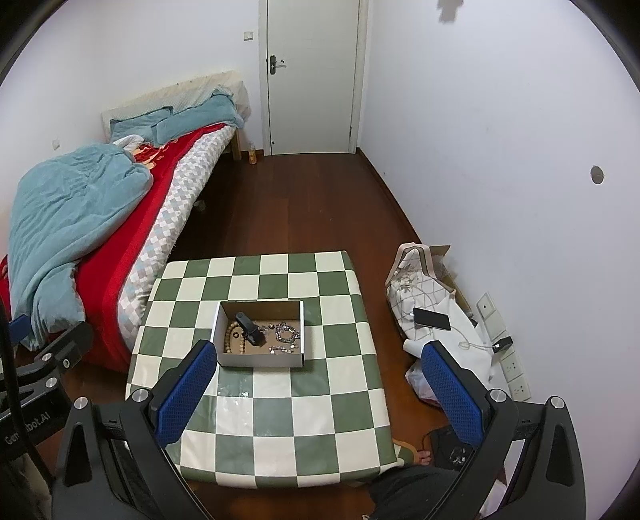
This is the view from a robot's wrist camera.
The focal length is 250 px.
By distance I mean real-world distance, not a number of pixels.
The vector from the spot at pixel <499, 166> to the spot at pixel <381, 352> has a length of 84.7cm.
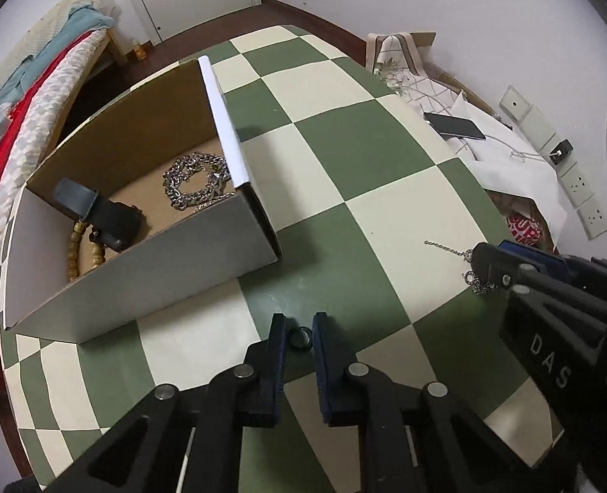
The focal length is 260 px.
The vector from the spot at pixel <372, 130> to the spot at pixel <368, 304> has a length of 12.3cm.
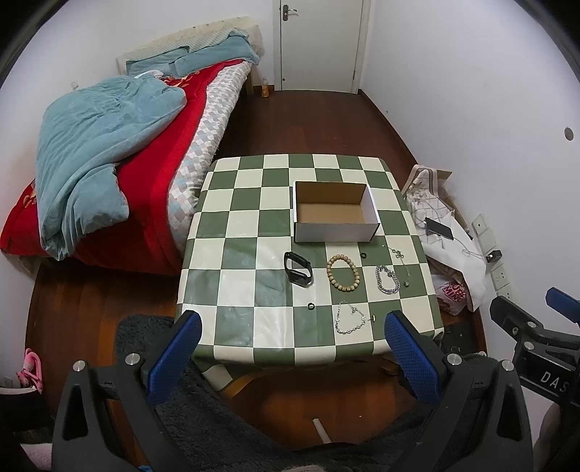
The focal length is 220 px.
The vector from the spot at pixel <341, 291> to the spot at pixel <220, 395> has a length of 37.3cm.
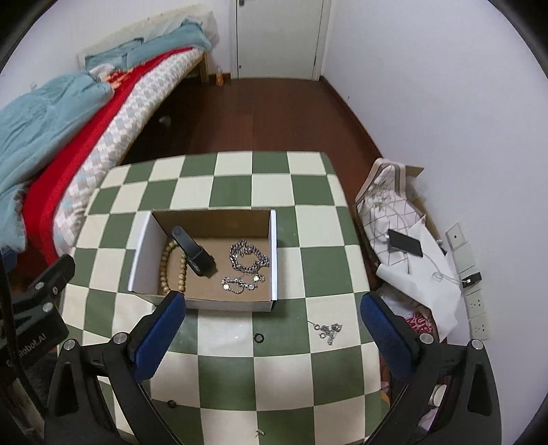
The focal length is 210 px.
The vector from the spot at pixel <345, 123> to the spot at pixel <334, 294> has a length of 144.6cm.
